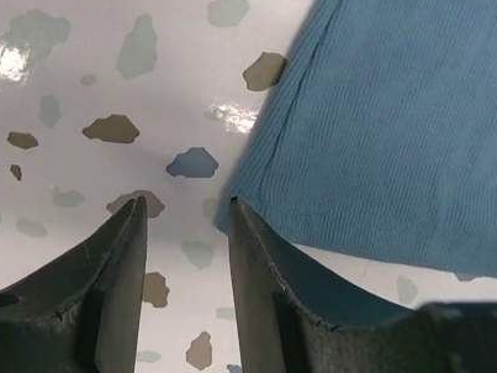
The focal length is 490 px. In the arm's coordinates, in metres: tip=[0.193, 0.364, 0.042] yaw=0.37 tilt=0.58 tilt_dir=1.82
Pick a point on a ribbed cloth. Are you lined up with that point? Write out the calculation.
Ribbed cloth: at (416, 132)
Going straight down, the gripper lands at: (180, 175)
Error right in the image ~ 0.090 m
Error up in the image ~ 0.013 m
Image right, in the arm's axes = (cos(yaw), sin(yaw)) = (cos(0.37), sin(0.37)) = (0.932, 0.362)
Image up, in the arm's axes = (-sin(yaw), cos(yaw)) = (-0.362, 0.932)
Move = error right * image right + error up * image up = 0.090 * (0.932, 0.362) + 0.013 * (-0.362, 0.932) = (0.079, 0.045) m
Target = tip + move = (0.193, 0.364) + (0.079, 0.045) = (0.272, 0.409) m
Distance to move = sqrt(0.079**2 + 0.045**2) = 0.091 m
Lined up (within 0.02 m)? 0.091 >= 0.02, so no
